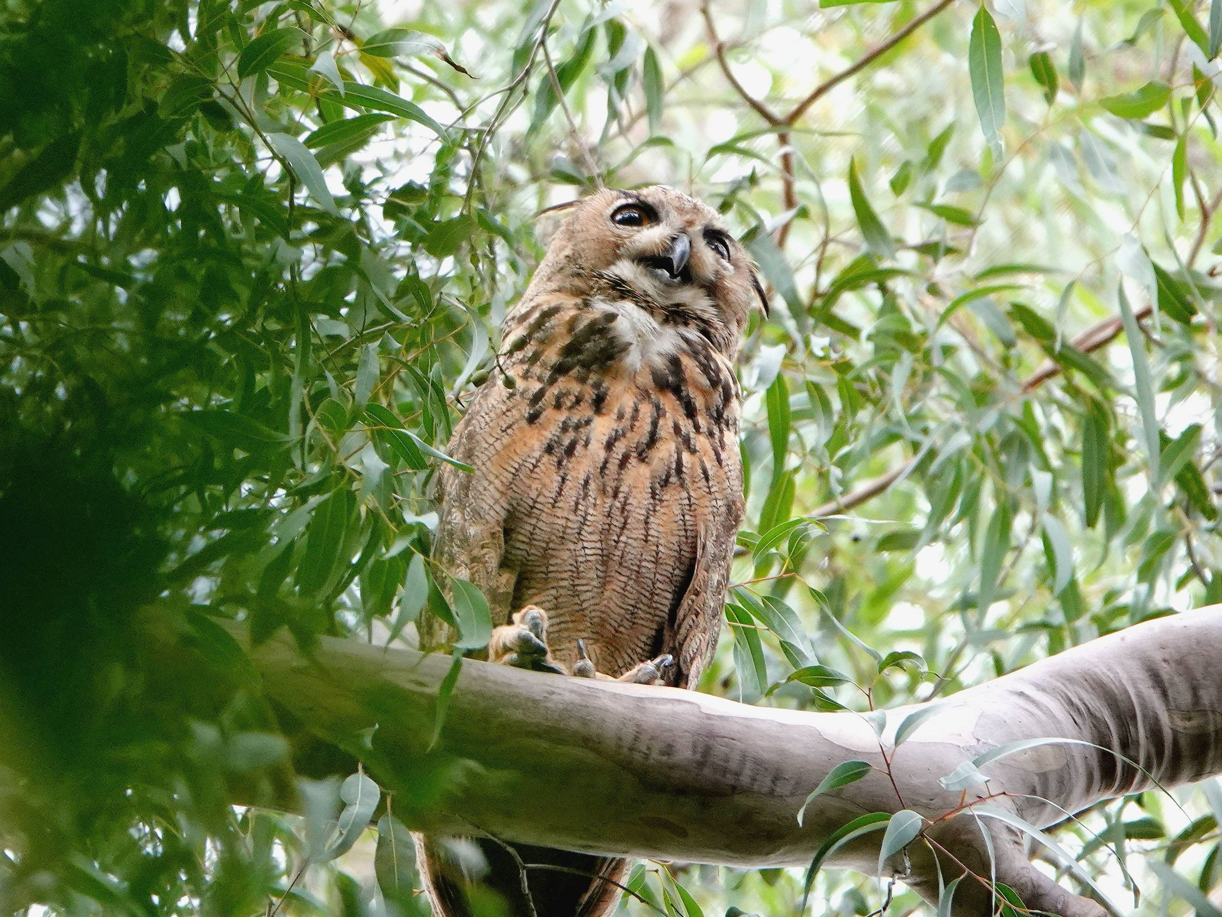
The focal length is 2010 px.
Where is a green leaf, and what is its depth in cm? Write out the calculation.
Position in the image: (1142, 382)
Opposite edges: (1121, 286), (1158, 477)
Size in pixels = √((1158 − 1121)² + (477 − 286)²) = 195 px
Physical size ≈ 15.0 cm
Depth = focal length × physical size ÷ size in pixels = 2010 × 15.0 ÷ 195 = 154.6 cm
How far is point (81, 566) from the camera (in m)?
0.802
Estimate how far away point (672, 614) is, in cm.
154.4
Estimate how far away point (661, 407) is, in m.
1.554
